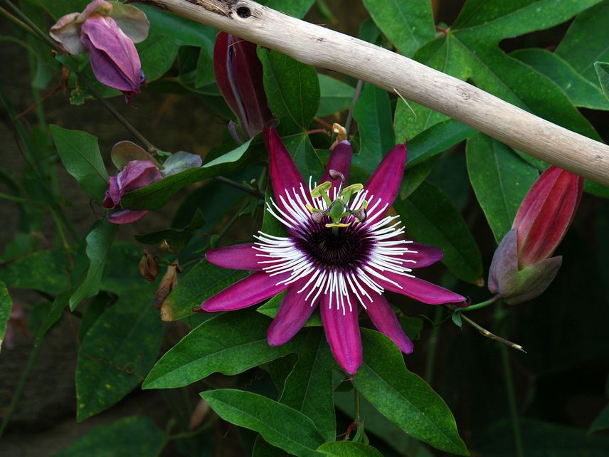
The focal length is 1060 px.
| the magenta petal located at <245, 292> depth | 39.8 centimeters |
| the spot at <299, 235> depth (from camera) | 41.4 centimeters |
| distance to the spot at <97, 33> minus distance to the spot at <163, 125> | -19.8 centimeters |
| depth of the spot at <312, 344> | 41.2 centimeters |
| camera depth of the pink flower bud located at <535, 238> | 40.5 centimeters |
